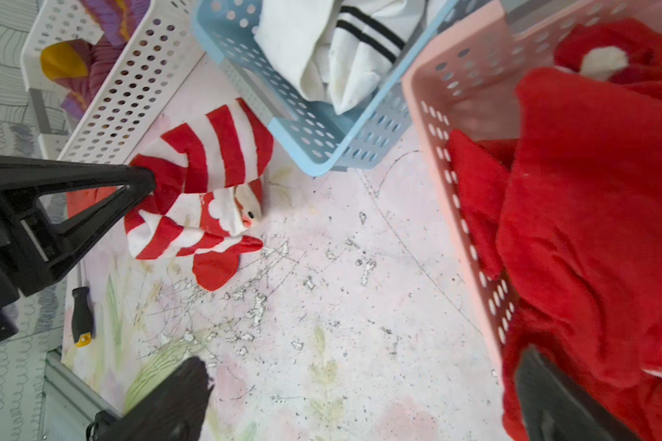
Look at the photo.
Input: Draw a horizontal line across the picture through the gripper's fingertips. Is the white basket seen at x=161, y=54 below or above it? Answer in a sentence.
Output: The white basket seen at x=161, y=54 appears above the gripper's fingertips in the picture.
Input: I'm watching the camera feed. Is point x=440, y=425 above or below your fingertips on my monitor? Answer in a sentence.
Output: In the 2D image, point x=440, y=425 is below the fingertips.
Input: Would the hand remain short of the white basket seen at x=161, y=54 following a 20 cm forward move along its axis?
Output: yes
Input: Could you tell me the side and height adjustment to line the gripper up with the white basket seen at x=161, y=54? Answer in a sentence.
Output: Relative to where the gripper currently aims, the white basket seen at x=161, y=54 lies 23.4 cm to the left and 4.9 cm up.
